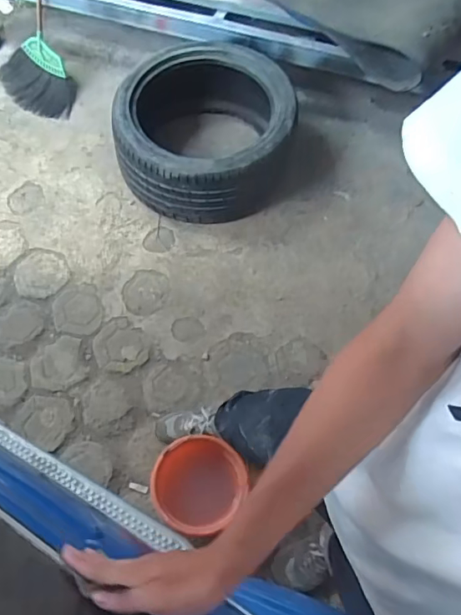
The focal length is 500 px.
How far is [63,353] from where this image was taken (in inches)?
59.50

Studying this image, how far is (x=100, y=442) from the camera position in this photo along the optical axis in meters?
1.396

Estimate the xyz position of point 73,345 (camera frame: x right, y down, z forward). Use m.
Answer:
(-0.505, 0.123, 1.528)

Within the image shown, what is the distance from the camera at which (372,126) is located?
191.4 centimetres

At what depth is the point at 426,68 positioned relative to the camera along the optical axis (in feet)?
4.959

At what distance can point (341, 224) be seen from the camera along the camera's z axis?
1805mm

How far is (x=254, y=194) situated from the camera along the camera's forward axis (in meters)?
1.755

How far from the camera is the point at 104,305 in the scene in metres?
1.591

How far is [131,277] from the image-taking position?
5.441ft

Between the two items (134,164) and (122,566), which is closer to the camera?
(122,566)

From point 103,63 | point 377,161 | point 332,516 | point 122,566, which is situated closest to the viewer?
point 122,566

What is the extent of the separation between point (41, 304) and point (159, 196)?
0.534 m

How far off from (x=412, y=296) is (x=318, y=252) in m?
1.426

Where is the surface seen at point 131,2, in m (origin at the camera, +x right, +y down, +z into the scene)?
(-0.378, -1.121, 1.874)

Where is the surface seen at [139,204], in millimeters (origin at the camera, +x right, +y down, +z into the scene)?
(-338, -369, 1796)

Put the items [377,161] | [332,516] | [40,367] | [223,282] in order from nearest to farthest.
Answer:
[332,516] → [40,367] → [223,282] → [377,161]

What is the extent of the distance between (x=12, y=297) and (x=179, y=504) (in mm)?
891

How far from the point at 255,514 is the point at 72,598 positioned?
0.181 metres

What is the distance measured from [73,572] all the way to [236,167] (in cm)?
130.8

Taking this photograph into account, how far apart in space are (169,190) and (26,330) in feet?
2.139

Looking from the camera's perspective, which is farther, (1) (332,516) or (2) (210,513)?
(2) (210,513)

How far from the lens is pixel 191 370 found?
1518 millimetres

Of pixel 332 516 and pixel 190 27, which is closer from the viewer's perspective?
pixel 332 516
